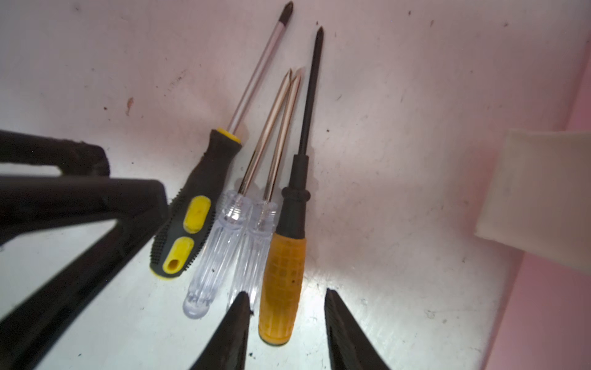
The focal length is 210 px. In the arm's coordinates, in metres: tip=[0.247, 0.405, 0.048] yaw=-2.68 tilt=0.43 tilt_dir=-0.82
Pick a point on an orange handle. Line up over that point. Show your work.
Orange handle: pixel (283, 281)
Where the gripper would land: (284, 287)
Gap right in the picture ≈ 0.000 m
Gap up in the picture ≈ 0.003 m
Picture right, in the arm's axes = (cos(yaw), sin(yaw)) = (cos(-2.68), sin(-2.68)) = (-0.895, -0.445)
Picture up, in the arm's axes = (-sin(yaw), cos(yaw)) = (0.445, -0.895)
Move = gap right * picture right + gap up * picture up = 0.000 * (-0.895, -0.445) + 0.003 * (0.445, -0.895) = (0.001, -0.003) m
New position = tip + move = (0.247, 0.405) + (0.001, -0.003) = (0.248, 0.402) m
Length of the move = sqrt(0.001^2 + (-0.003)^2) = 0.003 m
Already lined up (within 0.02 m)? 0.003 < 0.02, so yes
